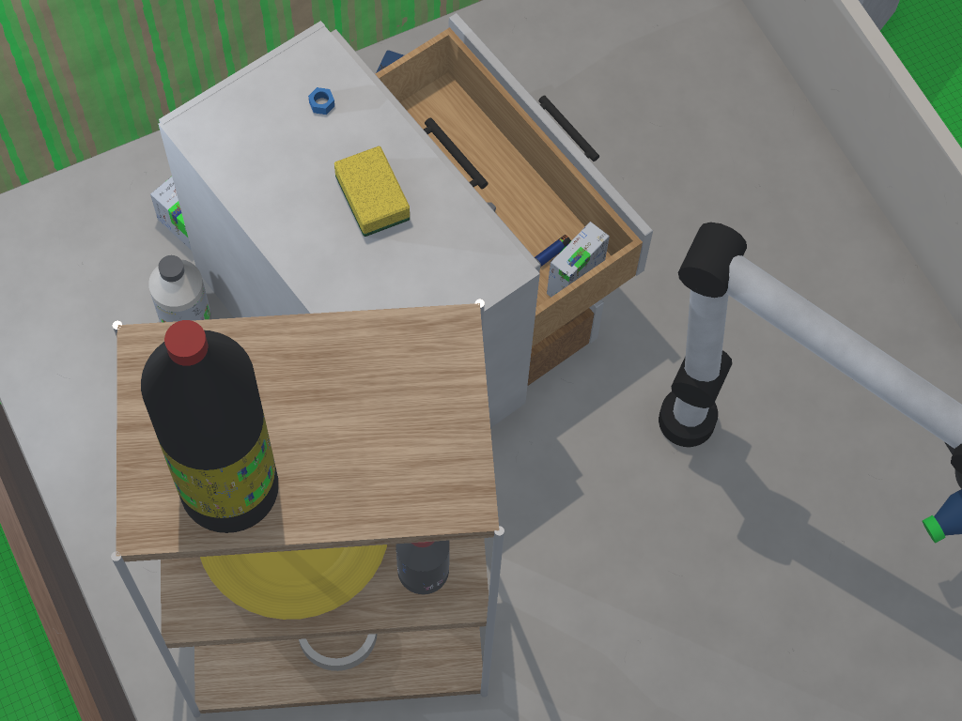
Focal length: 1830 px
Input: Is the point at x=129, y=716 nearer to the camera than the bottle located at x=423, y=565, or the other way round? Reply in plain English.
Output: Of the two, the bottle located at x=423, y=565 and the point at x=129, y=716, the one nearest the camera is the bottle located at x=423, y=565.
Input: Is the sponge located at x=372, y=191 nearer to the camera than the point at x=535, y=200, or the other way round? Reply in plain English.
Output: Of the two, the point at x=535, y=200 and the sponge located at x=372, y=191, the one nearest the camera is the sponge located at x=372, y=191.
Input: Can you tell if the nut located at x=321, y=95 is more than 9.8 feet away from the camera? Reply YES or NO.
Output: NO
Input: Let me know the depth of the point at x=522, y=238. (Unit: feet) Reply in plain English.
Output: The scene depth at the point at x=522, y=238 is 7.4 feet.
Input: what is distance of the point at x=288, y=415 to the camera
(Unit: feet) Reply in plain English.
Output: The distance between the lens and the point at x=288, y=415 is 5.4 feet.
Input: The point at x=129, y=716 and the nut located at x=321, y=95: distance, in feet? Reply in plain English.
Output: Measured point to point, the point at x=129, y=716 and the nut located at x=321, y=95 are 3.3 feet apart.
Input: Please tell me the depth of the point at x=302, y=657 as seen from the camera. (Unit: feet) Reply in plain English.
Output: The point at x=302, y=657 lies at roughly 7.0 feet from the camera.
